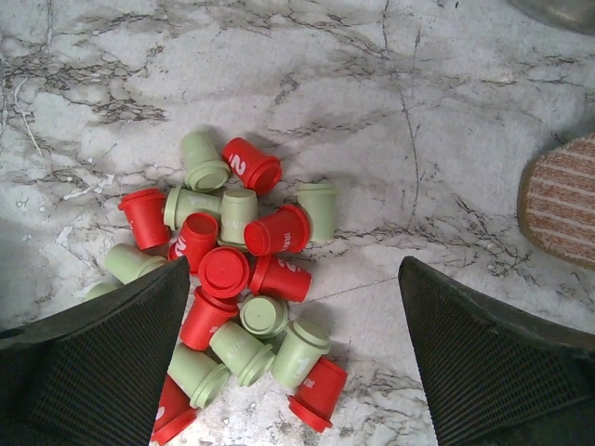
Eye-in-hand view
- pixel column 28, row 230 camera distance: 30.8 cm
- range to pixel column 54, row 30: 33.8 cm
- farther one between pixel column 236, row 370 and pixel column 374, row 140: pixel column 374, row 140
- camera range to pixel column 463, row 151: 30.9 cm
- straight-line distance pixel column 538, row 128 to pixel column 28, row 230: 44.6 cm
- spatial distance pixel column 374, row 140 to pixel column 500, row 158: 10.8 cm
